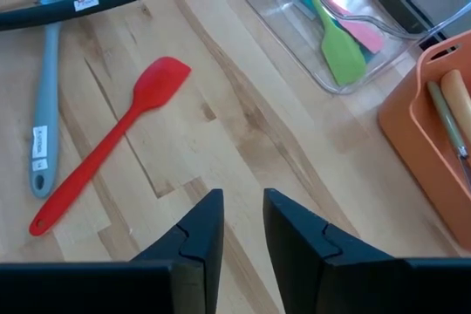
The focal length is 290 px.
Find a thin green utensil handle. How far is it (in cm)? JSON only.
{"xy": [445, 113], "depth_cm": 28.7}
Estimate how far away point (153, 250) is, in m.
0.062
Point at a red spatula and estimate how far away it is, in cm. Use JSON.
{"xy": [162, 78], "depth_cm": 28.7}
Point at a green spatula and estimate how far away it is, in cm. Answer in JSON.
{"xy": [340, 49], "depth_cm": 31.4}
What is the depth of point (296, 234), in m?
0.074
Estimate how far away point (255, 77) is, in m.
0.305
